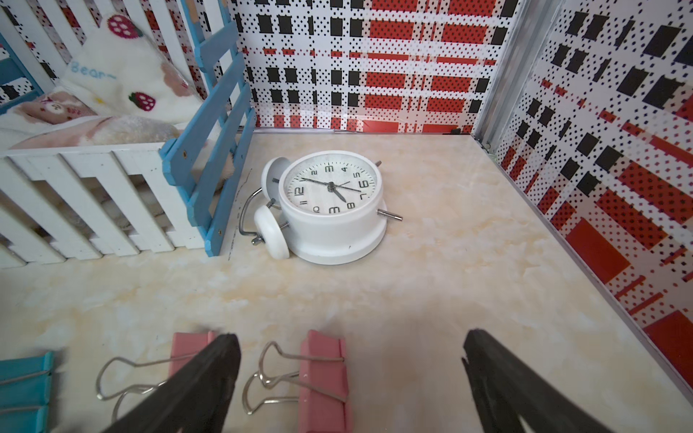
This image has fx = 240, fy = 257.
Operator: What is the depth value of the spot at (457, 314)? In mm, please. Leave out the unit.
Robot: 204
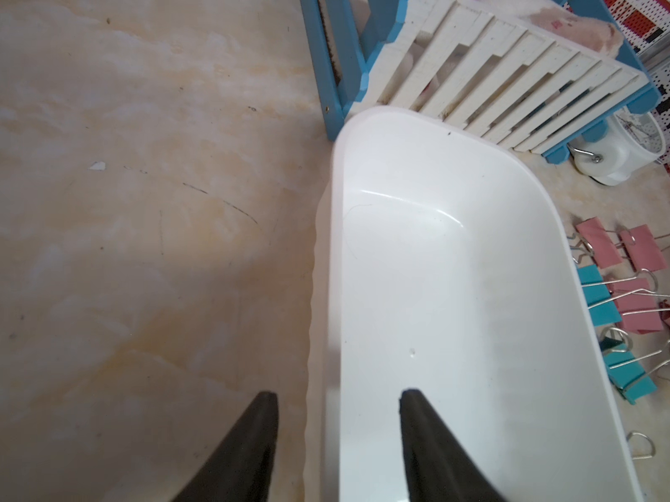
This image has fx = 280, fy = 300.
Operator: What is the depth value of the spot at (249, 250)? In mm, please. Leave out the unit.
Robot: 168
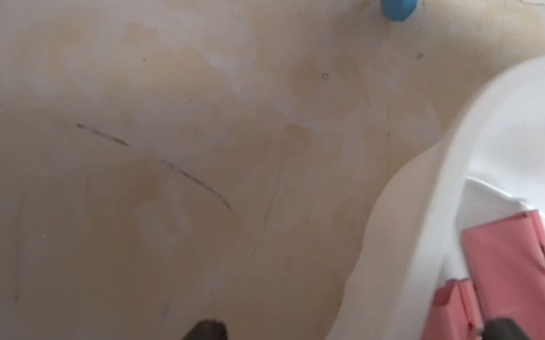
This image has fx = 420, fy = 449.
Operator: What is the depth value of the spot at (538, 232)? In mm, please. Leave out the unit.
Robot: 132
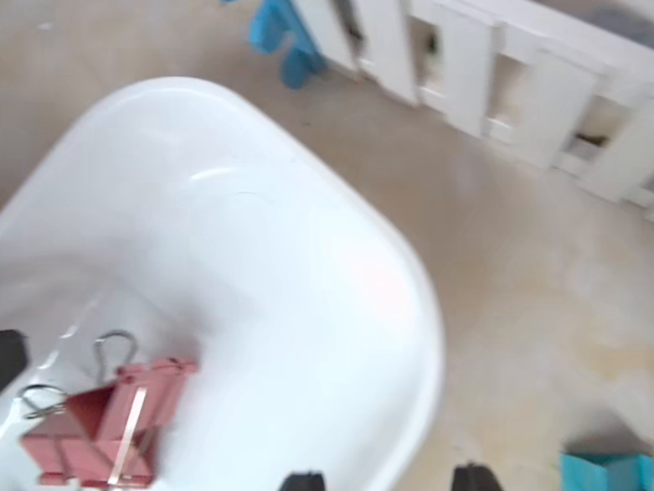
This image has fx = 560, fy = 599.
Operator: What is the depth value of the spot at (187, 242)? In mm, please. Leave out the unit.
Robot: 272
